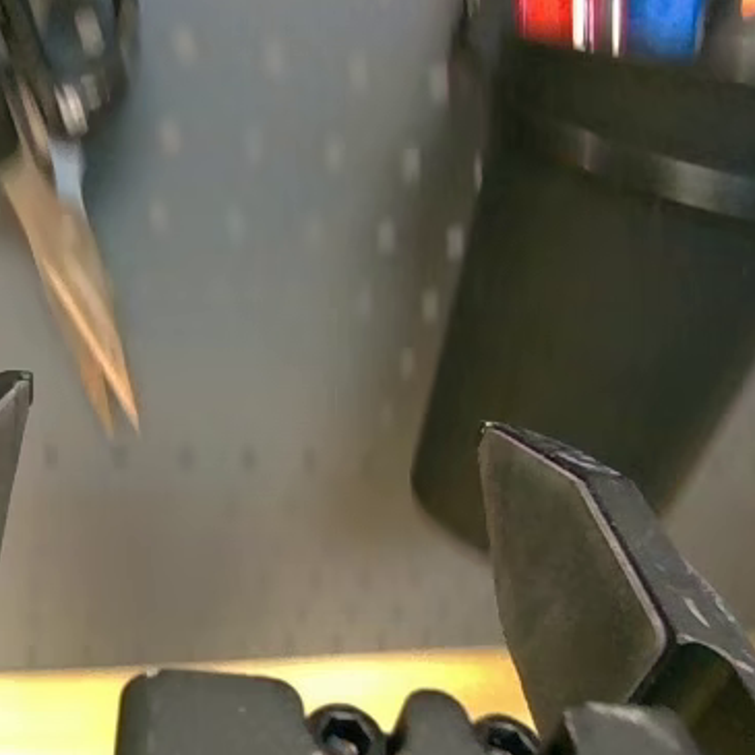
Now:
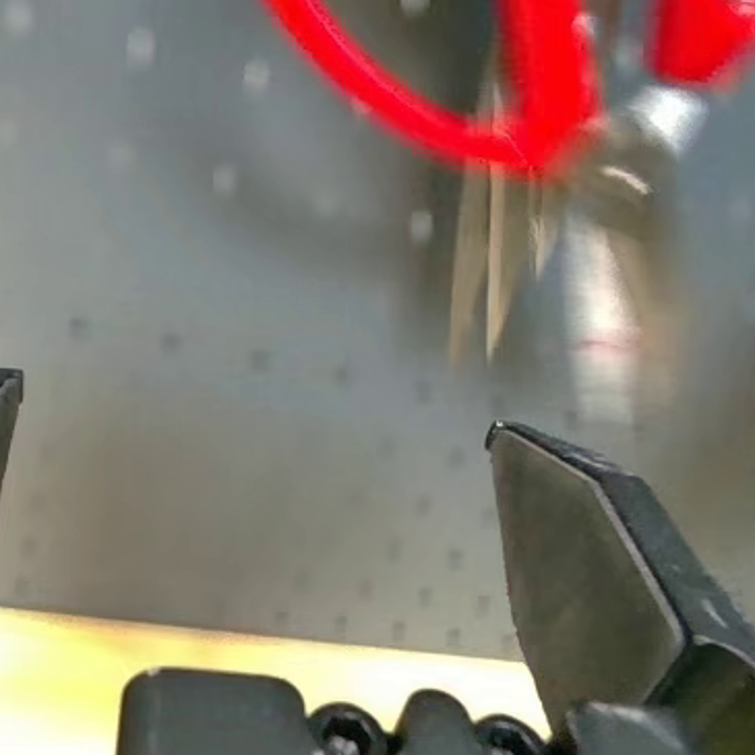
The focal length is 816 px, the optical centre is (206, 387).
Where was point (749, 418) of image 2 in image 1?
[402, 452]
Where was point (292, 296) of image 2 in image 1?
hidden
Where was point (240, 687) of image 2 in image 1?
on the gripper
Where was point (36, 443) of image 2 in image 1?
out of view
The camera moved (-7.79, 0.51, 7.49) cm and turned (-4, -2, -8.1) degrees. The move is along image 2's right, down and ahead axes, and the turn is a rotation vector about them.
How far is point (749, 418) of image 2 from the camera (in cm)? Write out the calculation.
Same point in image 1: (402, 452)
Lens distortion: too large to triangulate
Depth by eye ≈ 23.9 cm
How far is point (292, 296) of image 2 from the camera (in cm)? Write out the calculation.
Same point in image 1: hidden, so can't triangulate
Depth by eye ≈ 19.8 cm
